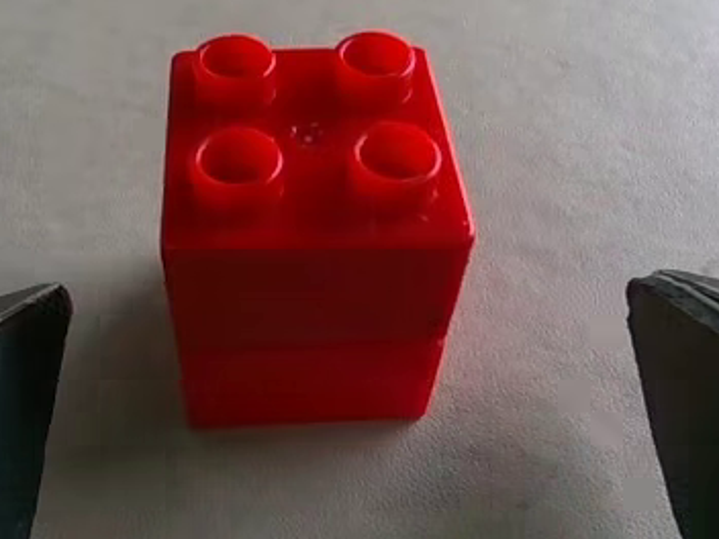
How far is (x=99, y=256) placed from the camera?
119mm

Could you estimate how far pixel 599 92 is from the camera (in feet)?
0.497

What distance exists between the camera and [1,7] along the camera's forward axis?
0.156m

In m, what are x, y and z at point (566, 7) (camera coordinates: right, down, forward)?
(0.043, -0.055, 0.168)

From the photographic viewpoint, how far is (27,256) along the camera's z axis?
11.7 cm

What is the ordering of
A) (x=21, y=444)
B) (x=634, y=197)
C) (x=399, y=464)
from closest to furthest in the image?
1. (x=21, y=444)
2. (x=399, y=464)
3. (x=634, y=197)

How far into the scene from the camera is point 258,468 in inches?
3.99

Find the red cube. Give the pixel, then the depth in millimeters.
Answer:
(315, 223), 84 millimeters

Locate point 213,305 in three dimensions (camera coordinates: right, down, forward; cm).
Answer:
(-1.6, 0.4, 8.8)

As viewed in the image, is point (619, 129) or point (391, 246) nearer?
point (391, 246)

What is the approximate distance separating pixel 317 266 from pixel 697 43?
116mm

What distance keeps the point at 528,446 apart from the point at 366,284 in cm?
3.5

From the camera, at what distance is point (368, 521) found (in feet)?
0.324

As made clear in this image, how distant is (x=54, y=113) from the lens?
138mm

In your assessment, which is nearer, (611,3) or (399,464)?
(399,464)

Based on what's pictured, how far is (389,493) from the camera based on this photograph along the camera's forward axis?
10.1cm
